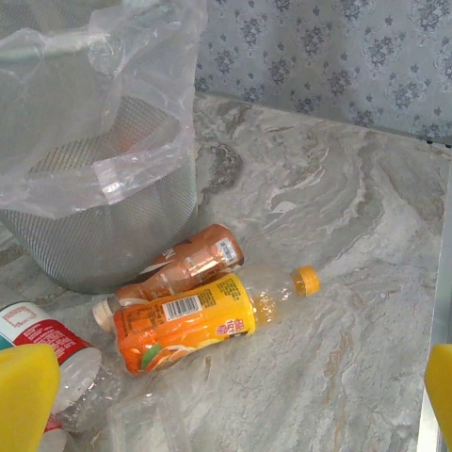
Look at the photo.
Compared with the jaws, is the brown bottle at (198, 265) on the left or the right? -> left
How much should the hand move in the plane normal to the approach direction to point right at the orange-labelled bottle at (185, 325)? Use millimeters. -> 48 left, then 150 down
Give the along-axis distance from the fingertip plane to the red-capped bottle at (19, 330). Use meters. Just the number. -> 0.183
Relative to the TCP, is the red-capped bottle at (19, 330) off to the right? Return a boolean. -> false
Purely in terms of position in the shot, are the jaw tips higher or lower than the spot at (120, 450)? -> higher
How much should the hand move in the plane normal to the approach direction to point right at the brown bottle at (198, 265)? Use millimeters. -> 42 left, then 126 down
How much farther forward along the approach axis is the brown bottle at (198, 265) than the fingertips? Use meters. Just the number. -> 0.254
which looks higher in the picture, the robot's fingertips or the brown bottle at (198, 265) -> the brown bottle at (198, 265)
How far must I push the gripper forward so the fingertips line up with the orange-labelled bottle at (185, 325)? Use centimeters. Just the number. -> 19.1
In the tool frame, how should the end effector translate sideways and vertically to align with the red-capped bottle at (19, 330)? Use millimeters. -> 195 left, then 152 down
